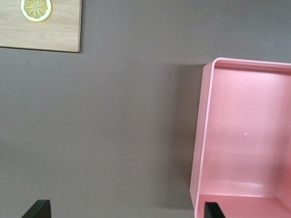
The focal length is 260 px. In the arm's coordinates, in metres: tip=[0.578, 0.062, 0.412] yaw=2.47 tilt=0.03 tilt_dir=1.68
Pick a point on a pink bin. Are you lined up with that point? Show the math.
Pink bin: pixel (202, 138)
Where the gripper would land: (136, 113)
Error right in the picture ≈ 0.128 m
Error up in the picture ≈ -0.041 m
Picture right, in the arm's axes = (cos(yaw), sin(yaw)) = (cos(2.47), sin(2.47)) = (-0.783, 0.622)
Picture up, in the arm's axes = (-sin(yaw), cos(yaw)) = (-0.622, -0.783)
Move = error right × picture right + error up × picture up = 0.128 × (-0.783, 0.622) + (-0.041) × (-0.622, -0.783) = (-0.075, 0.112) m
New position = tip + move = (0.578, 0.062) + (-0.075, 0.112) = (0.503, 0.174) m
Distance to move = √((-0.075)² + 0.112²) = 0.135 m
Lined up (within 0.02 m)? 0.135 ≥ 0.02, so no
